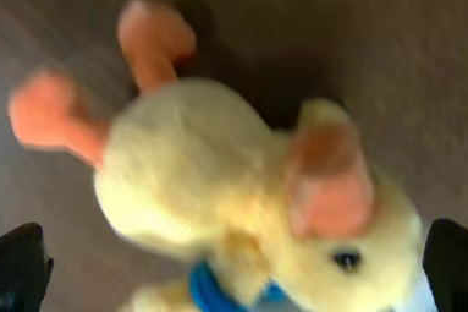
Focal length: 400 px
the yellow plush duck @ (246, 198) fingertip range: 0.027 m.
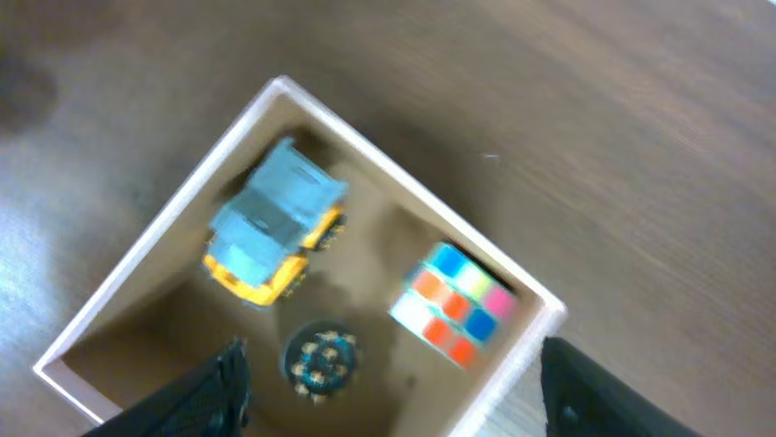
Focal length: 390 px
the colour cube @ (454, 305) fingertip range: 0.152 m.
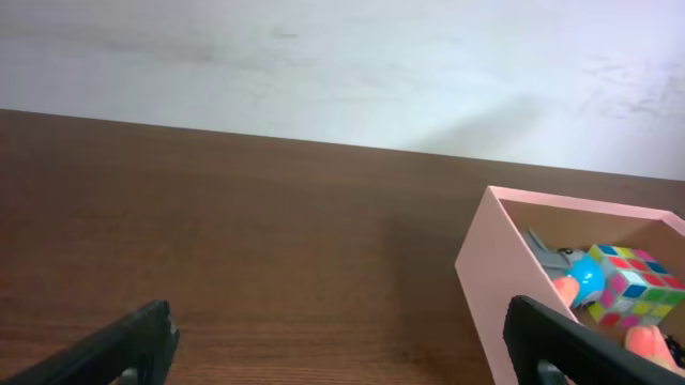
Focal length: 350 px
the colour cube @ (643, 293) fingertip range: 0.356 m.
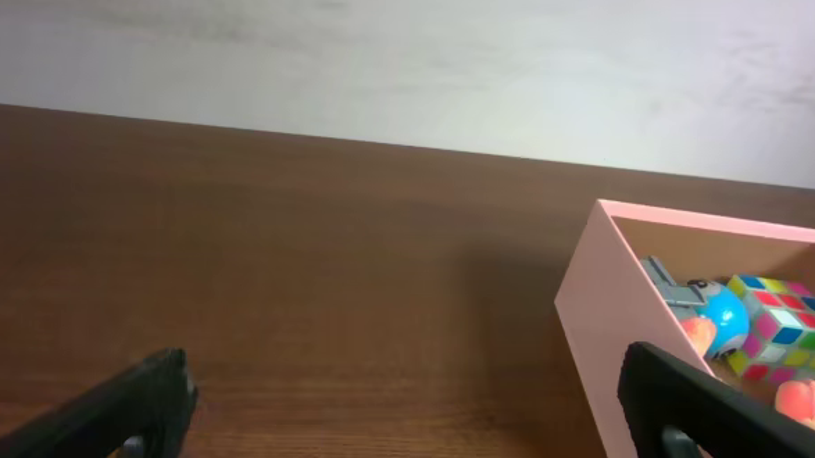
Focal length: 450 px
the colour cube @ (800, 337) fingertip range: 0.356 m.
